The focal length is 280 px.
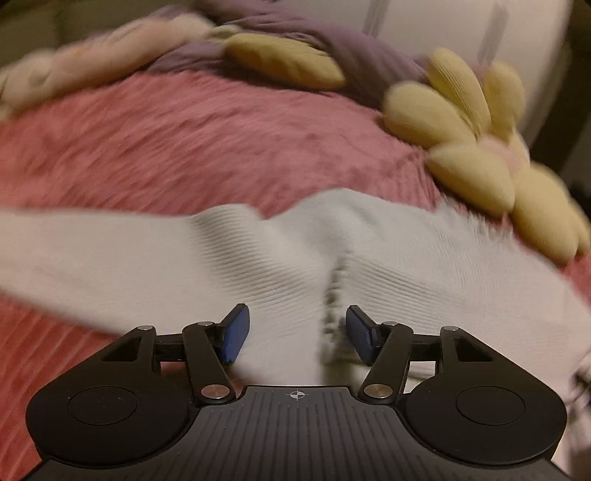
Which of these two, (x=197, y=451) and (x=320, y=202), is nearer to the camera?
(x=197, y=451)

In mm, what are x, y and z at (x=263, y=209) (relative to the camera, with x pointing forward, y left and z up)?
(239, 29, 31)

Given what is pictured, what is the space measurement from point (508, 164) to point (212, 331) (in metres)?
0.573

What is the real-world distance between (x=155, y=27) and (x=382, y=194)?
64.1cm

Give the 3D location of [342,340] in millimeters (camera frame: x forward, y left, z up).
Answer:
(151, -27, -55)

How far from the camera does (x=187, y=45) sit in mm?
525

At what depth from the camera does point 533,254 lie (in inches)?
10.72

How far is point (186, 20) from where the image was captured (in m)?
0.534

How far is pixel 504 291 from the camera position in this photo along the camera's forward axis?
0.212 metres

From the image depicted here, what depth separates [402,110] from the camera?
1.398 ft

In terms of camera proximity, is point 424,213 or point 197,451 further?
point 424,213

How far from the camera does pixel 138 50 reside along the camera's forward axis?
16.57 inches

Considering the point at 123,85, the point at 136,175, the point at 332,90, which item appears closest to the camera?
the point at 136,175

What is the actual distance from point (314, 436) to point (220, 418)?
21mm

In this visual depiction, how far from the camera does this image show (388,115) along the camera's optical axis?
0.447 m

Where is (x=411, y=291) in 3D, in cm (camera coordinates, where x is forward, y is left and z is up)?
(18.9, -8.5, -3.4)

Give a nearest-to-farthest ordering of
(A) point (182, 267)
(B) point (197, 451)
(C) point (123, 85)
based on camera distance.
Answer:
(B) point (197, 451) → (A) point (182, 267) → (C) point (123, 85)

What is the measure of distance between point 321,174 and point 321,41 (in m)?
0.481

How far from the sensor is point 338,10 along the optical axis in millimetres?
1392

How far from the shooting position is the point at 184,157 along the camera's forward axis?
0.267m

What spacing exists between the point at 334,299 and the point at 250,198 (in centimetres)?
12.3

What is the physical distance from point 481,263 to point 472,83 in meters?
0.434

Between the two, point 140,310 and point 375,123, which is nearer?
point 140,310
